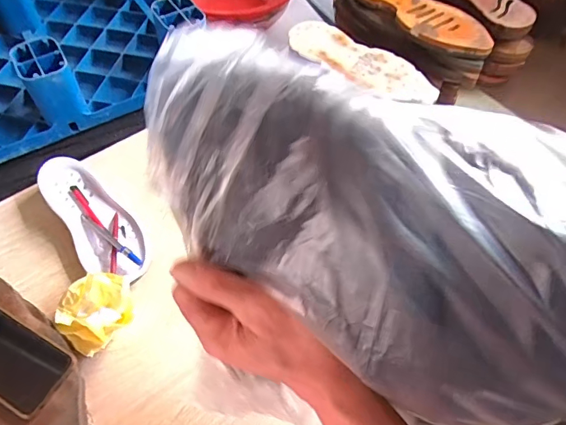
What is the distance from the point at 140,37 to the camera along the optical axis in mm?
982

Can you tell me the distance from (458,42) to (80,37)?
2.655 ft

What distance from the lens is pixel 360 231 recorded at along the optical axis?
0.723 ft

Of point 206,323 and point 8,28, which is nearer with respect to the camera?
point 206,323

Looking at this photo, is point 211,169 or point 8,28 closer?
point 211,169

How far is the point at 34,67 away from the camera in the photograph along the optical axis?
2.481ft

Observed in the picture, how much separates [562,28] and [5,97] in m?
1.127

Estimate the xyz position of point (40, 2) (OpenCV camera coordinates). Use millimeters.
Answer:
(-602, -520, 1082)

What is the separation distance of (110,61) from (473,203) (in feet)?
3.016

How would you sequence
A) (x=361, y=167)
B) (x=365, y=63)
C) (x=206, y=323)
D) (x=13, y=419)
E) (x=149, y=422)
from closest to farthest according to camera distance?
(x=361, y=167) → (x=206, y=323) → (x=13, y=419) → (x=149, y=422) → (x=365, y=63)

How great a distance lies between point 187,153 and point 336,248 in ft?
0.345

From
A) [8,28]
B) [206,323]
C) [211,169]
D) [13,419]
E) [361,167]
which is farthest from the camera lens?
[8,28]

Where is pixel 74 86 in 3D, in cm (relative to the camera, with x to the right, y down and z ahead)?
(-37.9, -22.8, 79.5)

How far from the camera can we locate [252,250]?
26.1cm

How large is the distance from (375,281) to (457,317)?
4.7 cm

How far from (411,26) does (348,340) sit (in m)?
0.641

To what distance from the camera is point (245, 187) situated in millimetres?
251

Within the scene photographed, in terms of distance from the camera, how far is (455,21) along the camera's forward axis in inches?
28.59

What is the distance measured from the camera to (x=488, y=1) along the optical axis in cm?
75.9

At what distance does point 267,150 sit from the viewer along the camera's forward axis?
0.236 m

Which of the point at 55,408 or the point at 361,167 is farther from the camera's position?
the point at 55,408

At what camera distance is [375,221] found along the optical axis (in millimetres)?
218

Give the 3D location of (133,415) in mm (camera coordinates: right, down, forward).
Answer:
(-183, 248, 544)
